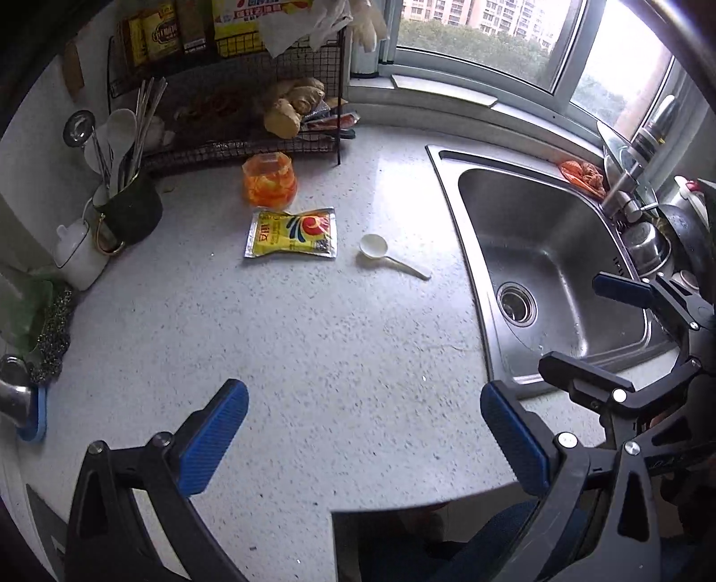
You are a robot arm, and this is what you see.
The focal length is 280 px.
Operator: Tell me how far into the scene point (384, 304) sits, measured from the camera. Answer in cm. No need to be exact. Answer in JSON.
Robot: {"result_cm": 26}
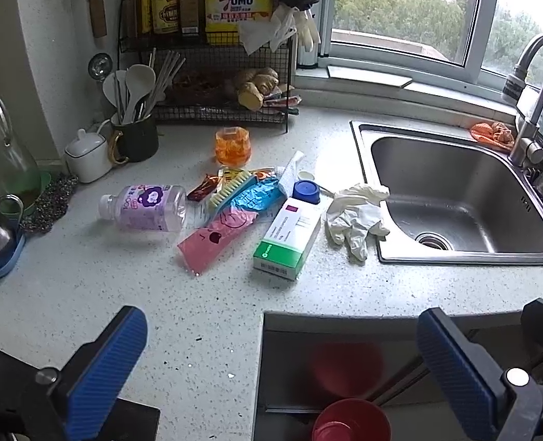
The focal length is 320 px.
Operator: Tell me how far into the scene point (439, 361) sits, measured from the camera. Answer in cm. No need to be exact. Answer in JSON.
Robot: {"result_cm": 9}
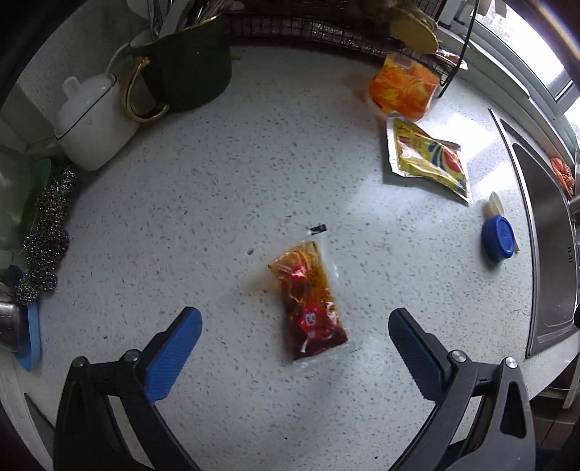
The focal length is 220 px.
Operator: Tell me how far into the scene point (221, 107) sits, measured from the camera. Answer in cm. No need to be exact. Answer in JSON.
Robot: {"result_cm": 17}
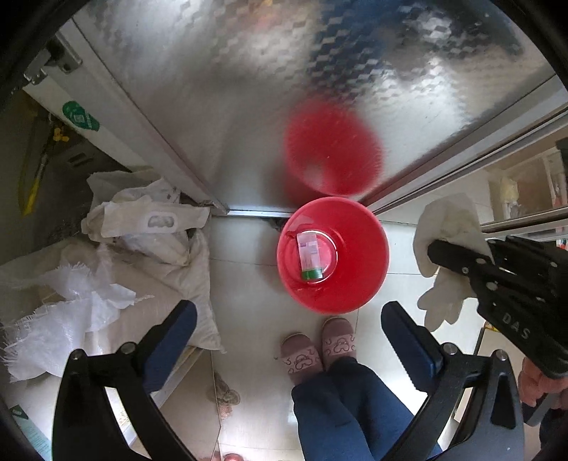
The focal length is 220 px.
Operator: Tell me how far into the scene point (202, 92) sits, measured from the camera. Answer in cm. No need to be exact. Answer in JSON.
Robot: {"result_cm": 13}
